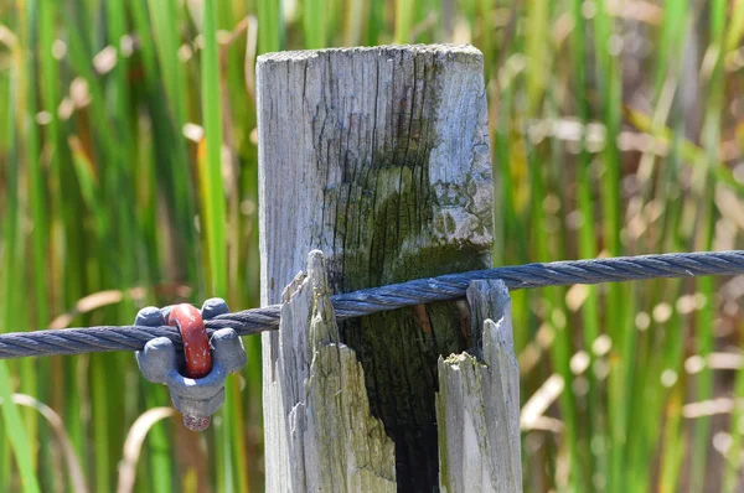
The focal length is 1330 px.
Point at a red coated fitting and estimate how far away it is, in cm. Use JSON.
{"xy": [192, 352], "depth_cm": 58.0}
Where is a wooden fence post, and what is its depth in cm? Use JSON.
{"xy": [372, 228], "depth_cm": 60.0}
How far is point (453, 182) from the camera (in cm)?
59.6
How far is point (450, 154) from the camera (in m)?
0.60
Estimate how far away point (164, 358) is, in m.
0.58
